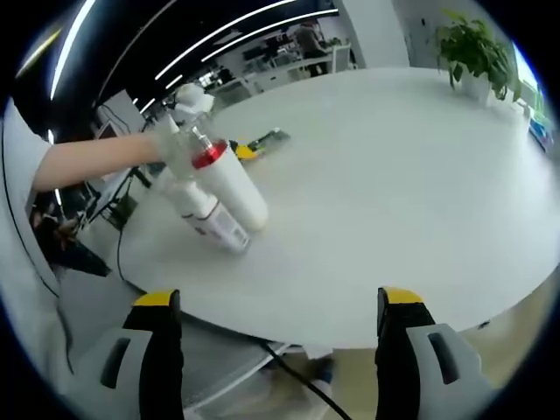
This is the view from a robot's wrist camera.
From the camera, how far is the round white table at <402, 175>?
(A) 3 inches
(B) 5 inches
(C) 9 inches
(D) 14 inches
-> C
which of point <245, 289> and point <366, 260> does the camera see from farther away
(A) point <366, 260>
(B) point <245, 289>
-> B
10 inches: is point <403, 276> farther than that from the camera?
(A) Yes
(B) No
-> B
60 inches — is point <161, 179> closer than that to the camera?
(A) No
(B) Yes
-> B
